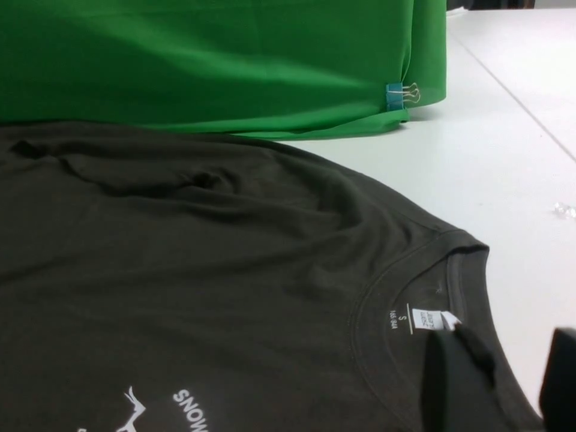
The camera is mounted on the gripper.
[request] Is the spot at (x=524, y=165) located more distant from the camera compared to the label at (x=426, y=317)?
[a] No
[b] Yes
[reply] b
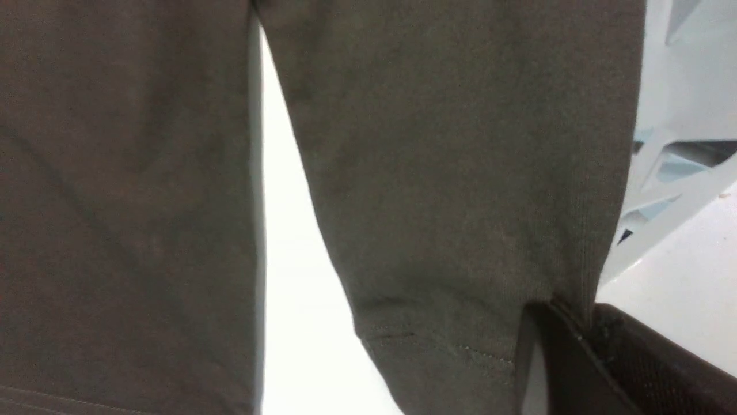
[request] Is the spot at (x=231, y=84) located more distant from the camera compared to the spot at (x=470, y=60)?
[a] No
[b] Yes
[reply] b
